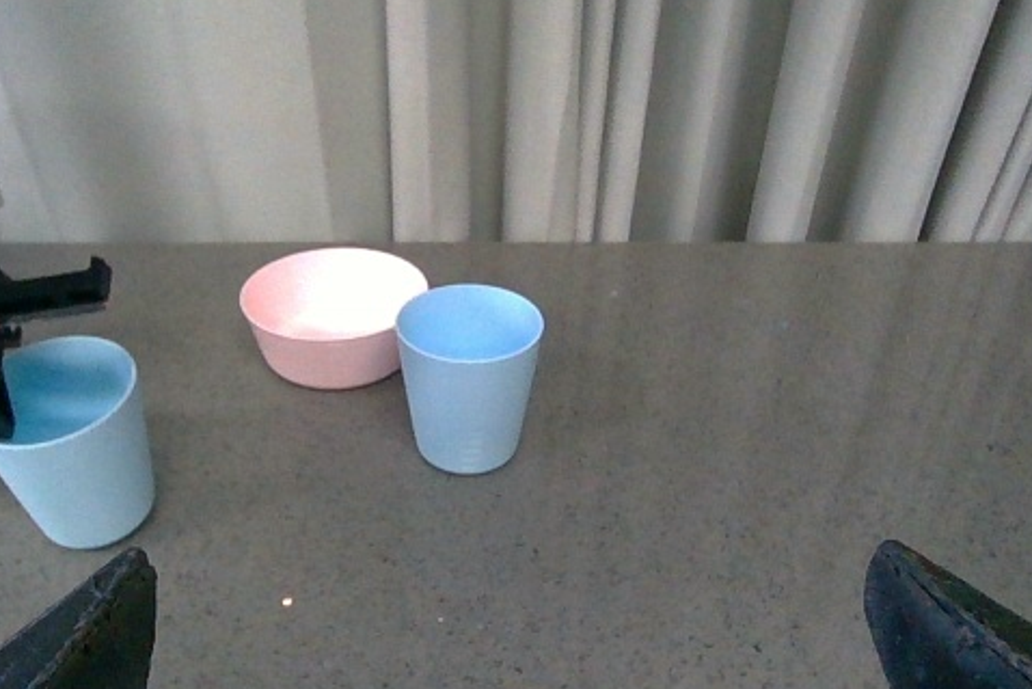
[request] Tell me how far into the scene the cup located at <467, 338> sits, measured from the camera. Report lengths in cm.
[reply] 48.5 cm
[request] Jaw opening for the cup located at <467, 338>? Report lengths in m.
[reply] 0.068 m
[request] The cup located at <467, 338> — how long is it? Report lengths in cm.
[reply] 10.2 cm
